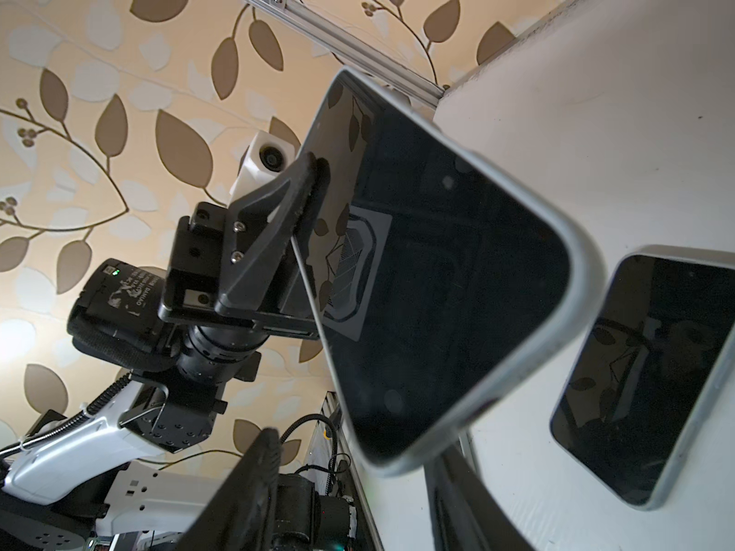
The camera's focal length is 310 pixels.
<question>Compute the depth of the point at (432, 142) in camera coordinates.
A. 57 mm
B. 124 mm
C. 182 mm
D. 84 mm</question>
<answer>D</answer>
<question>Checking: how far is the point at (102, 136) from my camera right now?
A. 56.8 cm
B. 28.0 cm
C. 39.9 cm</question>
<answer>A</answer>
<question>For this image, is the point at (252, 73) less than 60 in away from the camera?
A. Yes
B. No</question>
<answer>A</answer>
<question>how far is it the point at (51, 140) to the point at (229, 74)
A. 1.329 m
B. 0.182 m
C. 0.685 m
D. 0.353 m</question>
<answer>D</answer>
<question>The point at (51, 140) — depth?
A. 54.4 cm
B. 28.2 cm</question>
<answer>A</answer>
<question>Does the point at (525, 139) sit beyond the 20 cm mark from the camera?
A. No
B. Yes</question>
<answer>B</answer>
